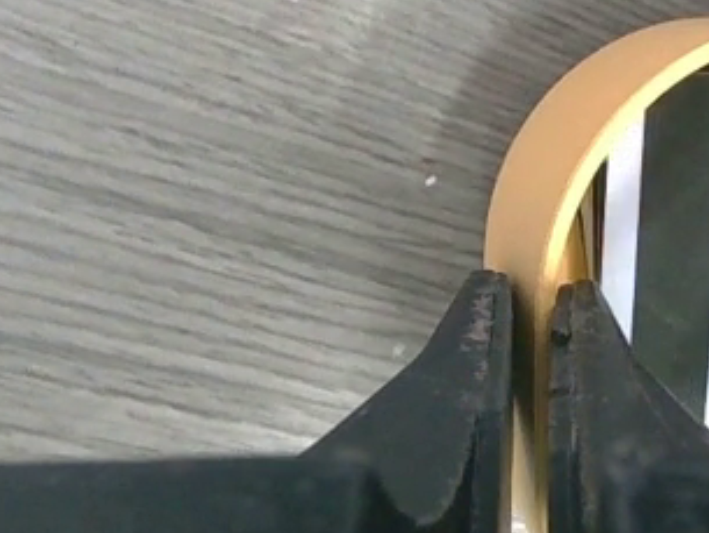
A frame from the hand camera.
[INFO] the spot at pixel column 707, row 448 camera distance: 82 millimeters
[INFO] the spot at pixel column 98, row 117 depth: 159 millimeters
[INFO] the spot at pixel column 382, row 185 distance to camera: 168 millimeters
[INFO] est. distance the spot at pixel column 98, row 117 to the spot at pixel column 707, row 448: 109 millimeters
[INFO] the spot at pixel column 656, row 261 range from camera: 155 millimeters
